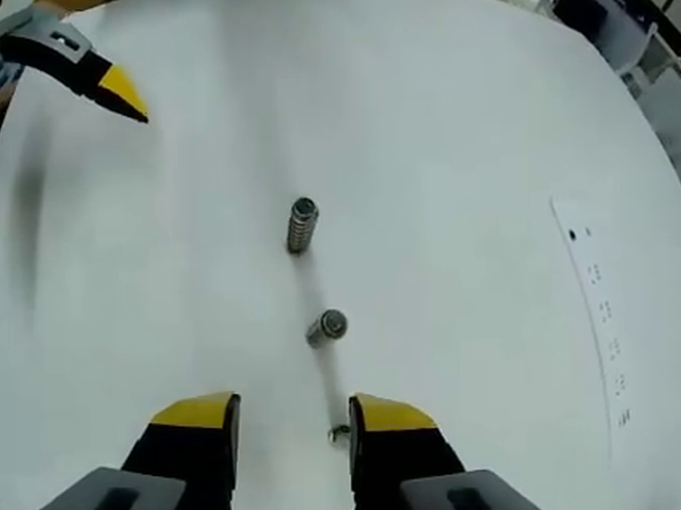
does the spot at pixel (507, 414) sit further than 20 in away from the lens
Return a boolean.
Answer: False
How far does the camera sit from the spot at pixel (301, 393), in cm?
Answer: 20.3
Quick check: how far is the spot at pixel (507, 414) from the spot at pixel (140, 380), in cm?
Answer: 26.8
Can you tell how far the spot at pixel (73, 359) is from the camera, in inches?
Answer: 6.8
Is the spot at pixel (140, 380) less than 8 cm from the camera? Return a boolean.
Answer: False
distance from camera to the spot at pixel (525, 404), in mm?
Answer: 230
